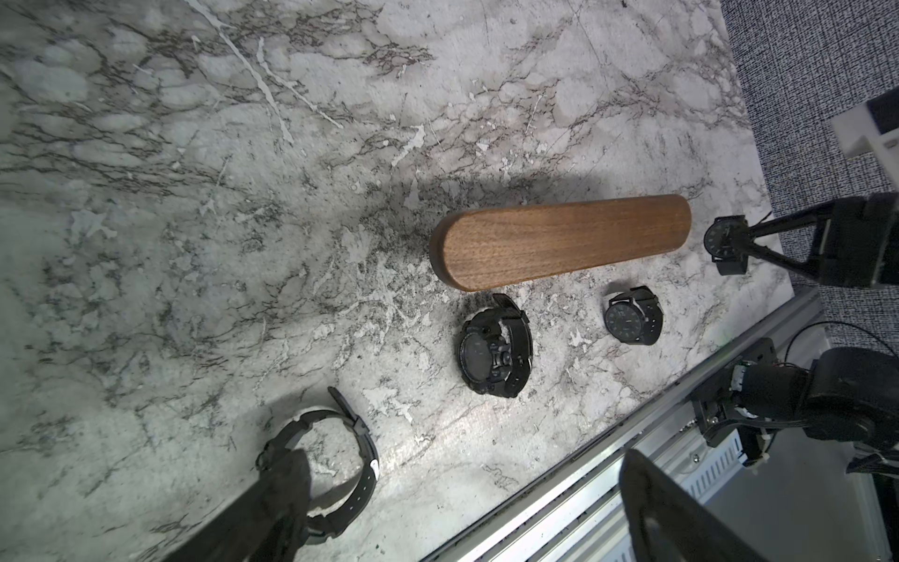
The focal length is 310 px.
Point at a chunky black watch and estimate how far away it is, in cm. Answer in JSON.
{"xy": [632, 317], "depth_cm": 32.0}
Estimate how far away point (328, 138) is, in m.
0.243
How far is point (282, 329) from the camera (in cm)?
22.0
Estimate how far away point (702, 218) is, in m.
0.437
